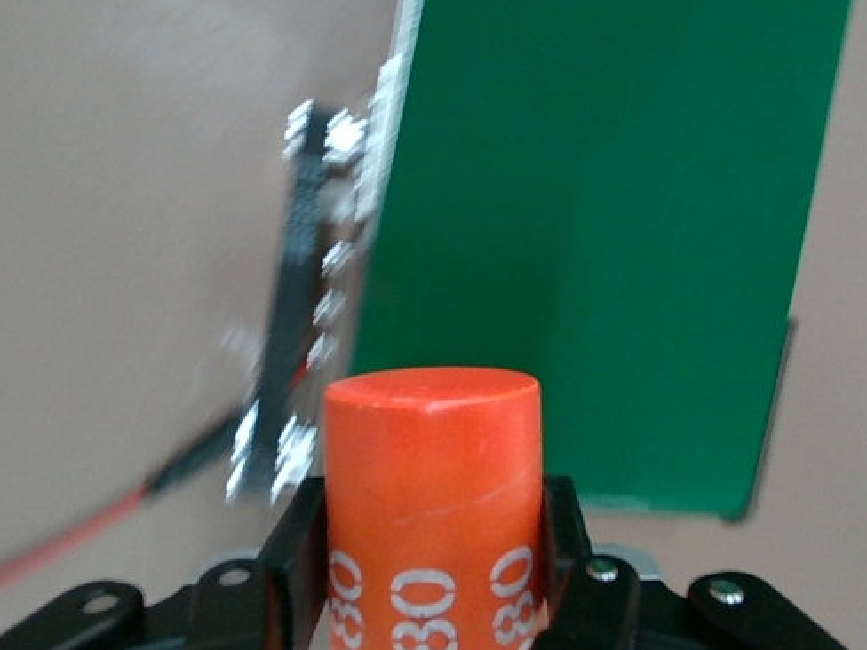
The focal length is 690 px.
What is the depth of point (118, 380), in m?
0.253
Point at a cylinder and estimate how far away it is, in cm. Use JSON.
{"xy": [434, 450], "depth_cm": 12.2}
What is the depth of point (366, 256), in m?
0.205
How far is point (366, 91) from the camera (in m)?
0.265
